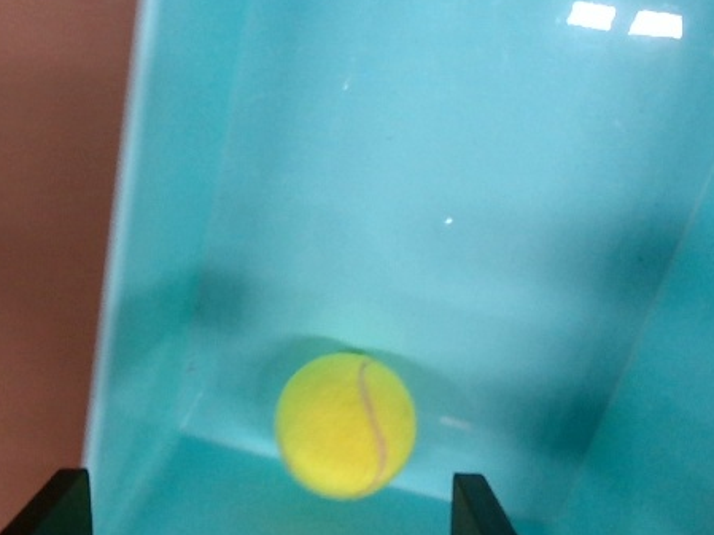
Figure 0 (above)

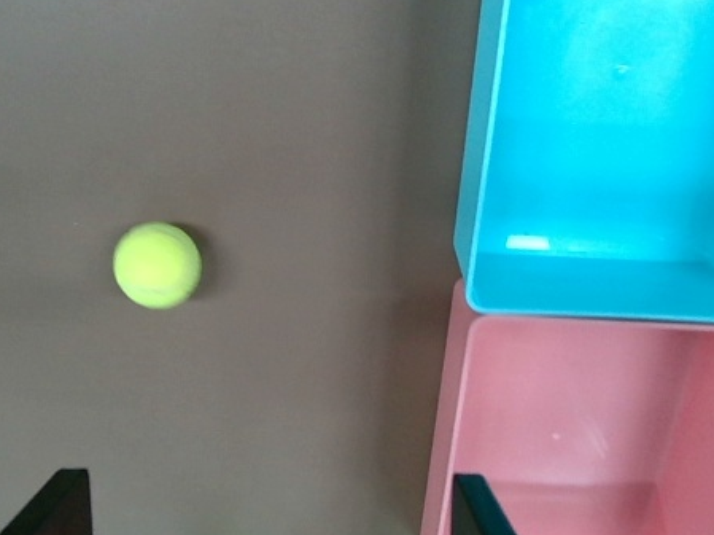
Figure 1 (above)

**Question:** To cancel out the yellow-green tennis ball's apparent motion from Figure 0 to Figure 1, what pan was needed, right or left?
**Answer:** left

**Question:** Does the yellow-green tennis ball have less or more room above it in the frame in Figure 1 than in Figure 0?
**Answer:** less

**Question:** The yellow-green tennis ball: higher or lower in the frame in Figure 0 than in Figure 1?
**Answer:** lower

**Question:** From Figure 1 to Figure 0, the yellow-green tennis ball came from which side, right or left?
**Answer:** left

